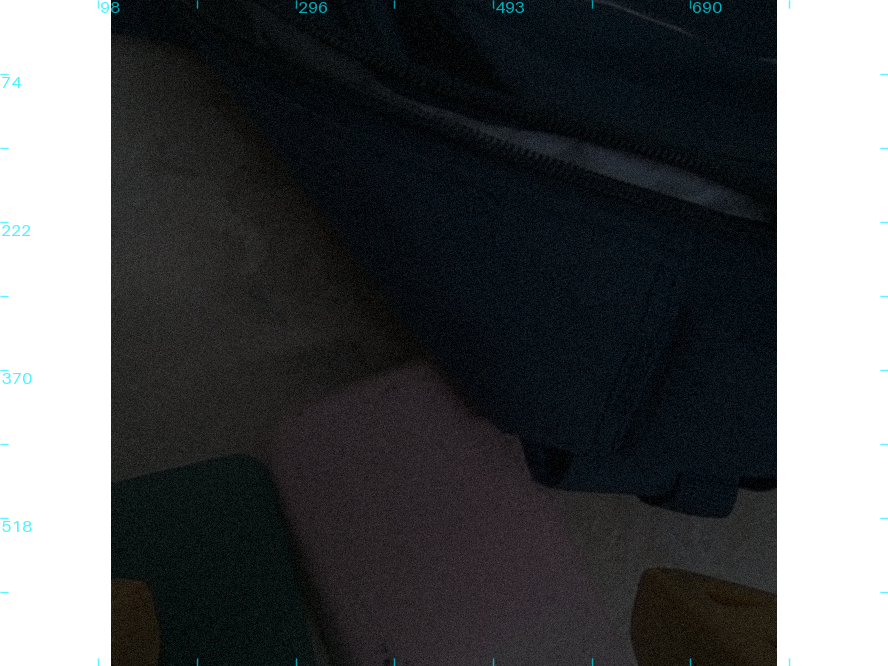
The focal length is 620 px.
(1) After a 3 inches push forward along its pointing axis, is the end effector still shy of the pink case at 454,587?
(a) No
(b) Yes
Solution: a
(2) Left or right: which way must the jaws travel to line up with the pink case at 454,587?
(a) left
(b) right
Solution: b
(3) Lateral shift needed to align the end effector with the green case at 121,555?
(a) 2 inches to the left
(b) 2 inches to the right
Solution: a
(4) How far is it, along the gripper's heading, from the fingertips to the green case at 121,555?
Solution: 1 inch
